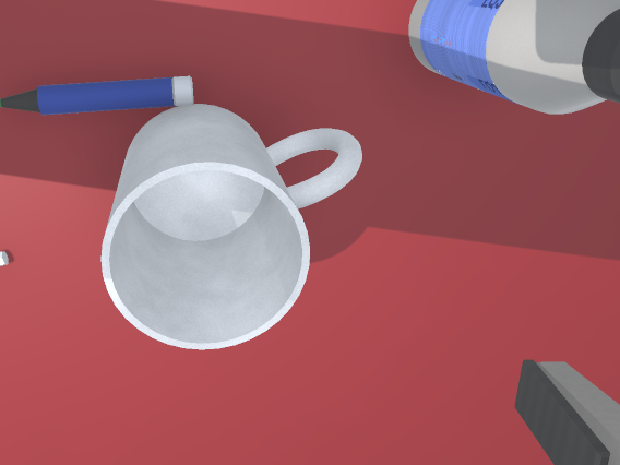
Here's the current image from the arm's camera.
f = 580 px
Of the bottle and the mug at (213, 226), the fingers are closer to the bottle.
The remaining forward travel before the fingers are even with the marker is 193 millimetres.
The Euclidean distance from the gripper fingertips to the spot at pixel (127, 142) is 216 millimetres.
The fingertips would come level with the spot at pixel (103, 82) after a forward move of 199 millimetres.
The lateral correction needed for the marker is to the left.
